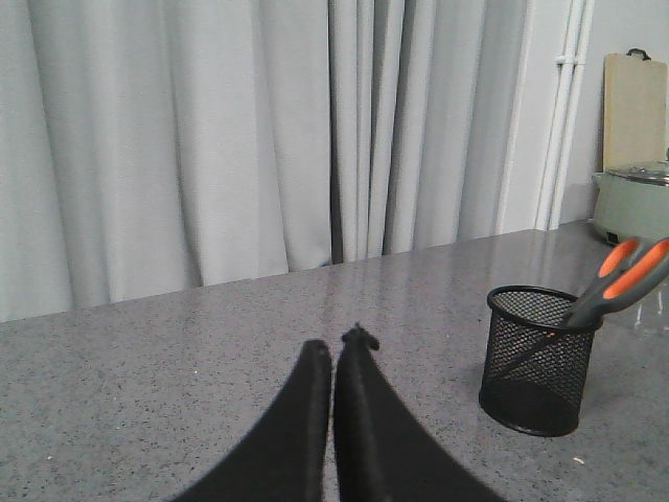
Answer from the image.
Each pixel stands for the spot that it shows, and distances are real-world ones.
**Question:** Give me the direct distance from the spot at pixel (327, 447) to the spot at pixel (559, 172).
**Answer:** 1122 millimetres.

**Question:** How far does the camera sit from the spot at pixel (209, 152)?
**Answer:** 639 millimetres.

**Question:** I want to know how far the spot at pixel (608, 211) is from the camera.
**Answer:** 1027 millimetres.

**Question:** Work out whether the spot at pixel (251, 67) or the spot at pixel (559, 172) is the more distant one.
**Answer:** The spot at pixel (559, 172).

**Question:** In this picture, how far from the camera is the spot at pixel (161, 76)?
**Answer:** 596 millimetres.

